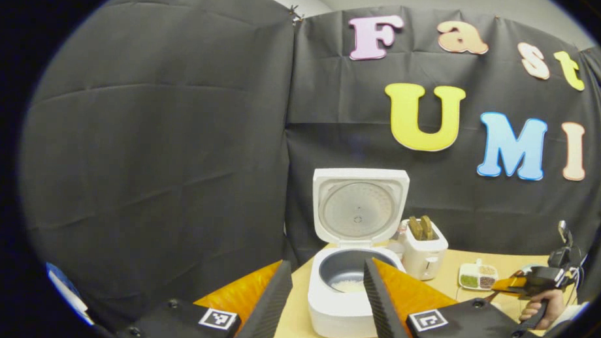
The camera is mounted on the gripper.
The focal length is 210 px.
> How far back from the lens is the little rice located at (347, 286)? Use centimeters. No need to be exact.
55 cm
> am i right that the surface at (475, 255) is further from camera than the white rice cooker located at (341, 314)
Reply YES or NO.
YES
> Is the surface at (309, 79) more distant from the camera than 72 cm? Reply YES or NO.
YES
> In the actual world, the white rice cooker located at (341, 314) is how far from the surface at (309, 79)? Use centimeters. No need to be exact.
124 cm
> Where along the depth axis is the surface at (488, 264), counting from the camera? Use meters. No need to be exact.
0.52 m
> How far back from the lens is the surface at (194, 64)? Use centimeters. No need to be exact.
69 cm
